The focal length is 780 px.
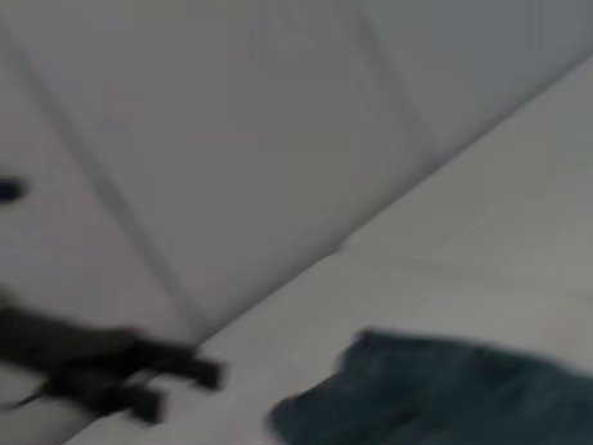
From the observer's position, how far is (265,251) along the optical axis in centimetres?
93.3

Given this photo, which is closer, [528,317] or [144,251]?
[528,317]

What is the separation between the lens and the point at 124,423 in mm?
818

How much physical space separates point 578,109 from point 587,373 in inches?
20.06

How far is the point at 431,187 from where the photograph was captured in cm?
98.8

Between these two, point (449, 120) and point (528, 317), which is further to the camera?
point (449, 120)

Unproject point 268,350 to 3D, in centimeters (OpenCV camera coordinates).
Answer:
(-2.9, 13.1, 80.1)

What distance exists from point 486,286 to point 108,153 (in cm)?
41.6

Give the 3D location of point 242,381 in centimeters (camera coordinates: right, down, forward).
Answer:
(-5.3, 15.6, 76.9)

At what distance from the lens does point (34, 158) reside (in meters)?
0.797

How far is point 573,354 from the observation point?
54.6cm

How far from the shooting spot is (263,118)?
91.0cm

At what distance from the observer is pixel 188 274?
893 millimetres

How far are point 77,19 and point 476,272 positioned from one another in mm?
478

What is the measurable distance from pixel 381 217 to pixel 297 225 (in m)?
0.109

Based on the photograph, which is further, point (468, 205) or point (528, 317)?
point (468, 205)

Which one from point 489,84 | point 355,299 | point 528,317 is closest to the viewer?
point 528,317

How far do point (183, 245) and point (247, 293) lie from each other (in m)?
0.103

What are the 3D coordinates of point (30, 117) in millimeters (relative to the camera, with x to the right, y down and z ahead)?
(-273, -108, 792)

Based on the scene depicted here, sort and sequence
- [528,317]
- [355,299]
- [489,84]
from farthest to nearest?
1. [489,84]
2. [355,299]
3. [528,317]

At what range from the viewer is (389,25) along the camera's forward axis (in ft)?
3.175

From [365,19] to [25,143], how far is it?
43.1cm

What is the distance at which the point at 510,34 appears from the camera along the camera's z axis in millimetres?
1051
